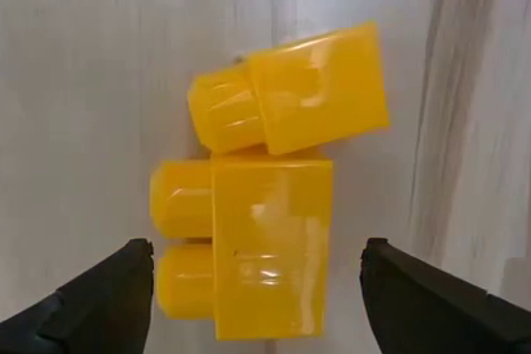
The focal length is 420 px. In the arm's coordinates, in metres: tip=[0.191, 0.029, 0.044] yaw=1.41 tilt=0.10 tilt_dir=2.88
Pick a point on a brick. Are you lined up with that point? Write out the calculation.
Brick: at (248, 257)
Where the gripper would land: (251, 222)
Gap right in the picture ≈ -0.001 m
Gap up in the picture ≈ -0.012 m
Picture right, in the arm's axes = (cos(yaw), sin(yaw)) = (cos(1.41), sin(1.41)) = (0.160, 0.987)
Picture up, in the arm's axes = (-sin(yaw), cos(yaw)) = (-0.987, 0.160)
Move = gap right · picture right + gap up · picture up = -0.001 · (0.160, 0.987) + (-0.012) · (-0.987, 0.160) = (0.012, -0.003) m
New position = tip + move = (0.191, 0.029) + (0.012, -0.003) = (0.203, 0.026) m
Length of the move = √(0.012² + (-0.003)²) = 0.012 m
Lined up (within 0.02 m)? 0.012 < 0.02, so yes
